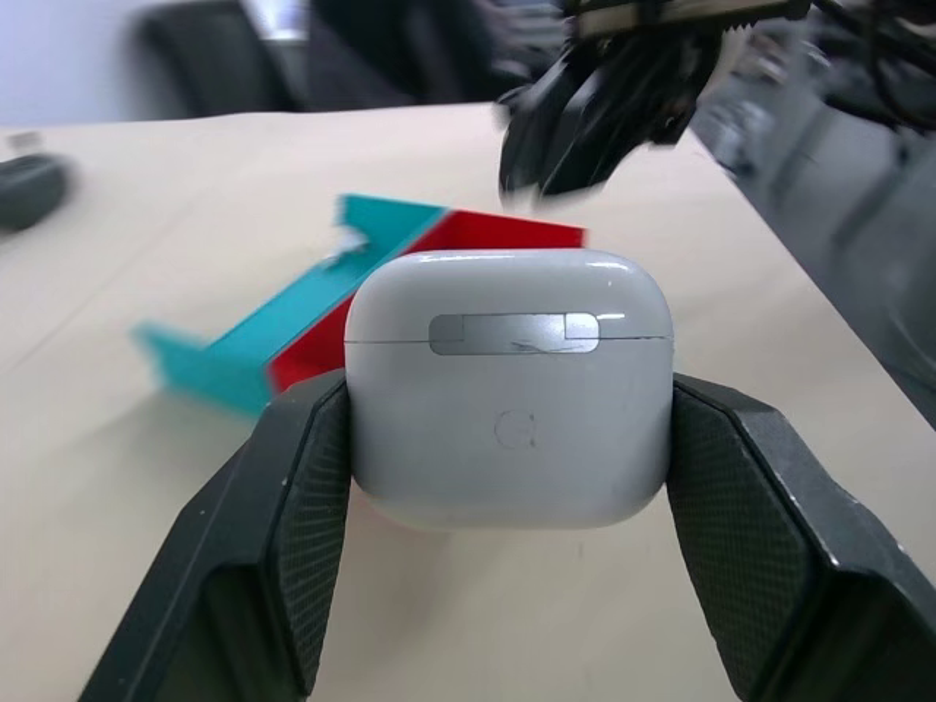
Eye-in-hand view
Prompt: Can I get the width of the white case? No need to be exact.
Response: 2 inches wide.

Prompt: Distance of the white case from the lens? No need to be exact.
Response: About 3 inches.

